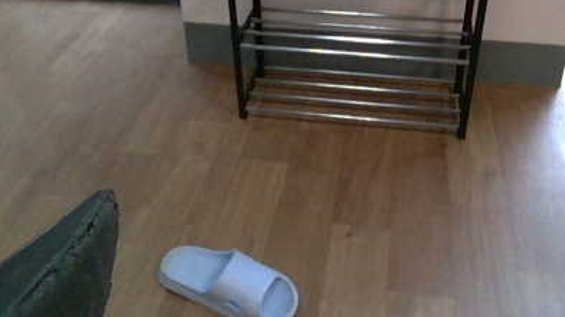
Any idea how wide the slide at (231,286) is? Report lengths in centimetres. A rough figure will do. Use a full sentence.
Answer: The estimated width of the slide at (231,286) is 8 cm.
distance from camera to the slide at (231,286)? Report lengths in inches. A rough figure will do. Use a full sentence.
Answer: The slide at (231,286) lies at roughly 30 in from the camera.
